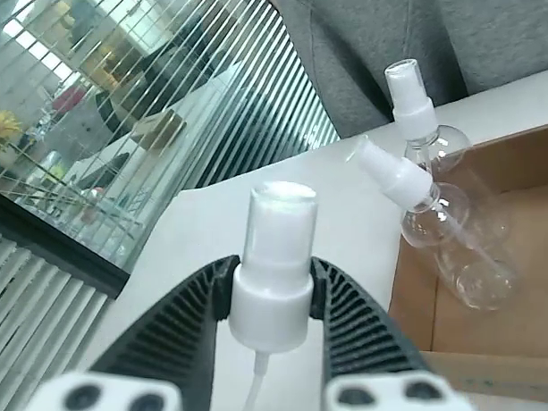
Check whether the distance from the camera to point column 59, row 230 exceeds 1 metre.
(A) Yes (B) No
(B) No
So which is further, point column 530, row 180 or point column 198, row 173?
(A) point column 198, row 173 (B) point column 530, row 180
(A) point column 198, row 173
Please compare point column 252, row 226 and point column 139, row 127 and say which is nearer to the camera.
(A) point column 252, row 226 (B) point column 139, row 127
(A) point column 252, row 226
Please tell me the depth of point column 322, row 222 as seen from the camera.
(A) 0.234 metres (B) 0.424 metres
(B) 0.424 metres
distance camera point column 443, row 128
(A) 0.240 metres (B) 0.359 metres
(A) 0.240 metres
Measure how far point column 322, row 222 and point column 59, row 230 are from each other.
(A) 0.263 metres (B) 0.439 metres
(B) 0.439 metres
